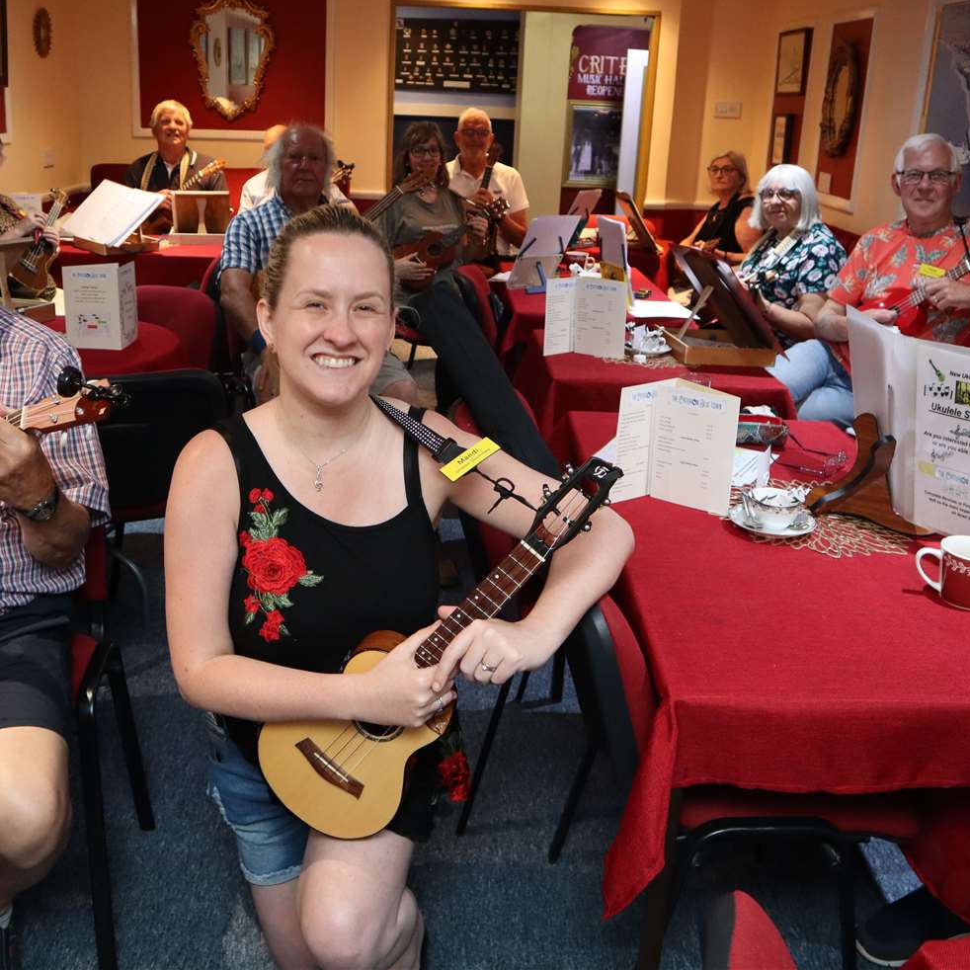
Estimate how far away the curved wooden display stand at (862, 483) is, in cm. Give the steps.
Edge pixels: (860, 414), (932, 534)
Real size ~ 27.5 cm
Size in the image = sqrt((932 - 860)**2 + (534 - 414)**2) = 140 px
Focal length ~ 1010 px
Depth = focal length * real size / size in the image = 1010 * 27.5 / 140 = 198.4 cm
